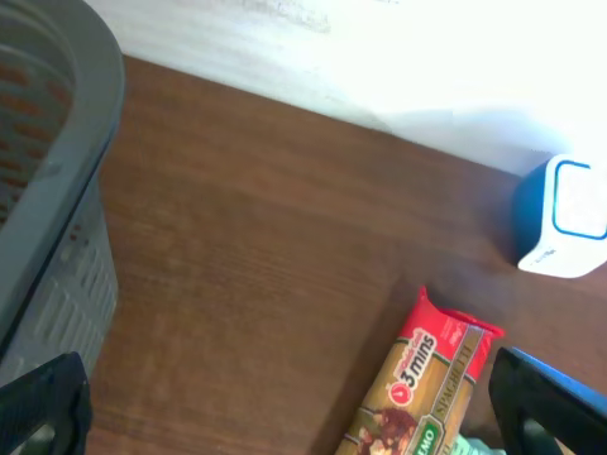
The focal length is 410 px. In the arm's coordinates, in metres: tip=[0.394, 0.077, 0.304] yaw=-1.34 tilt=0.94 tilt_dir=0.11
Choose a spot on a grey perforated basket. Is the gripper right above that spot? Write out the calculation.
Grey perforated basket: at (5, 76)
Going straight down, the gripper lands at: (230, 423)
Gap right in the picture: about -0.146 m
Gap up in the picture: about 0.163 m
Picture right, in the arm's axes = (cos(yaw), sin(yaw)) = (cos(-1.34), sin(-1.34)) = (0.229, -0.973)
Picture up, in the arm's axes = (-sin(yaw), cos(yaw)) = (0.973, 0.229)
Move = gap right * picture right + gap up * picture up = -0.146 * (0.229, -0.973) + 0.163 * (0.973, 0.229) = (0.125, 0.179) m
New position = tip + move = (0.394, 0.077) + (0.125, 0.179) = (0.519, 0.256) m
Length of the move = sqrt(0.125^2 + 0.179^2) = 0.218 m
Lined up (within 0.02 m)? 0.218 >= 0.02, so no
